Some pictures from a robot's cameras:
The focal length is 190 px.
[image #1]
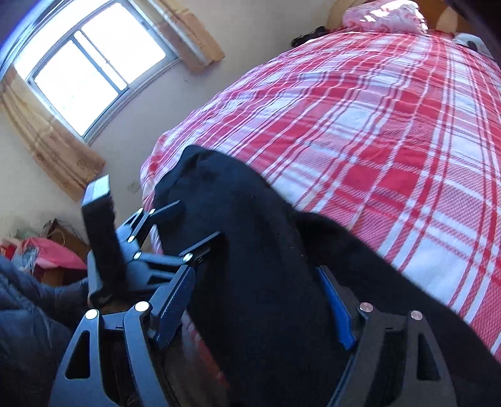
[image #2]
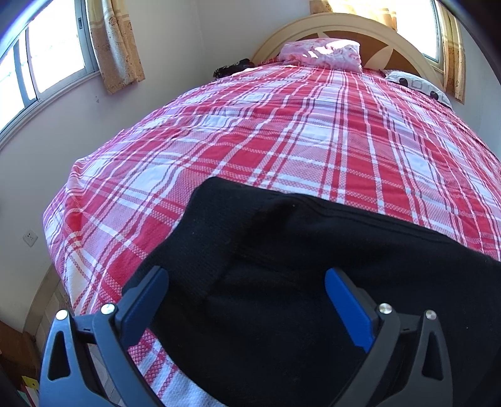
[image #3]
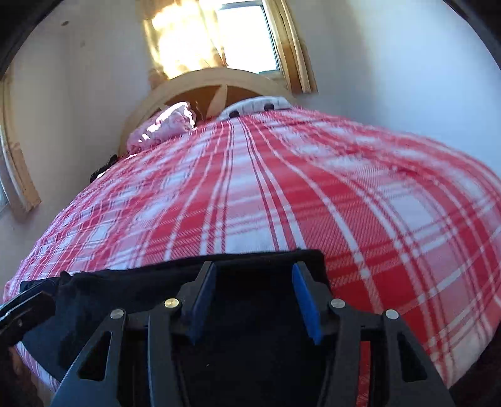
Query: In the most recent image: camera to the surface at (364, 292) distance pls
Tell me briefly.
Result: Looks like 117 mm.
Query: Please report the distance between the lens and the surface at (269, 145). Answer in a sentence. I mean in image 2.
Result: The camera is 222 mm from the surface at (269, 145).
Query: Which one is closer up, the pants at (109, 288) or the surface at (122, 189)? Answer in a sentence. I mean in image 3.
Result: The pants at (109, 288) are closer to the camera.
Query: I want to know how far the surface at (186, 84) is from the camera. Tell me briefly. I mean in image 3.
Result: About 1386 mm.
